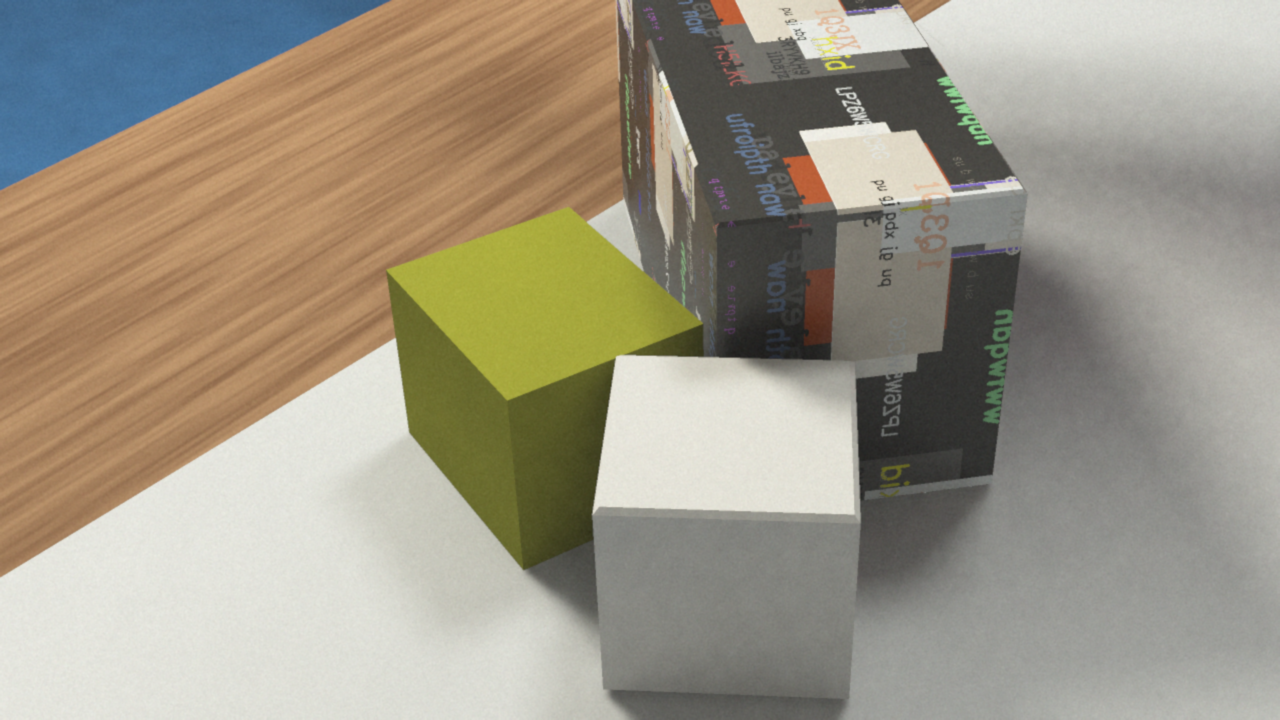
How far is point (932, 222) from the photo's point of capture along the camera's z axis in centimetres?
33.7

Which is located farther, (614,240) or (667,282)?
(614,240)

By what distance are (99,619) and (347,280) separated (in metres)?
0.13

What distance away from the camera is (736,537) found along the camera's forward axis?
309 mm

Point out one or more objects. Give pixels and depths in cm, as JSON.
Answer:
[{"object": "block", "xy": [526, 369], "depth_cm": 34.5}, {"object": "cube", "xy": [728, 526], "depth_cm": 30.7}]

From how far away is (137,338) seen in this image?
44.2cm

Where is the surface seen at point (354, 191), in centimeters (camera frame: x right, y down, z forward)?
(-8.3, -4.9, 49.8)

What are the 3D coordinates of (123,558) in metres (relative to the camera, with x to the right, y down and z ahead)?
(-0.112, 0.043, 0.372)

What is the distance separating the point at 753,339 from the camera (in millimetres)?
347

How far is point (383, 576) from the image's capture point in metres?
0.36

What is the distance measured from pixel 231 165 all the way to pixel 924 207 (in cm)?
25.3

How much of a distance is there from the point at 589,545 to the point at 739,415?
0.06 meters

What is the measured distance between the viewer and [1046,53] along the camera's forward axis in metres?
0.55

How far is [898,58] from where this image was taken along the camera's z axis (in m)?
0.38

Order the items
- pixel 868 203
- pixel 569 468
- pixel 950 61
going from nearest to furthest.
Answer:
pixel 868 203 < pixel 569 468 < pixel 950 61

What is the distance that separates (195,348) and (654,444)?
0.17 m

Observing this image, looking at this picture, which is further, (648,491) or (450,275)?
(450,275)

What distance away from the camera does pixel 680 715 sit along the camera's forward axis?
33.1 centimetres
